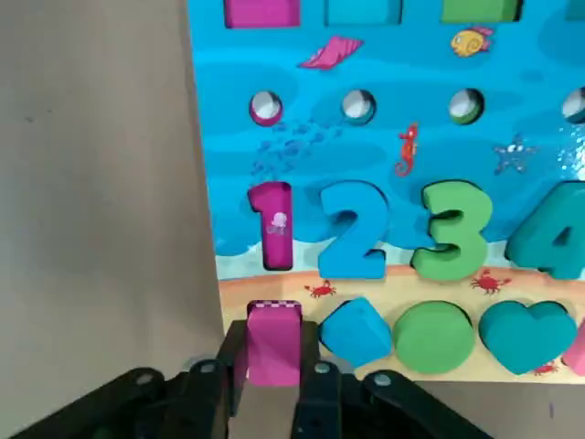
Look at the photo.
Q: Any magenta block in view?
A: Yes
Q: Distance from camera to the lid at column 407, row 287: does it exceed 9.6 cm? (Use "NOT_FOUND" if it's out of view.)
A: NOT_FOUND
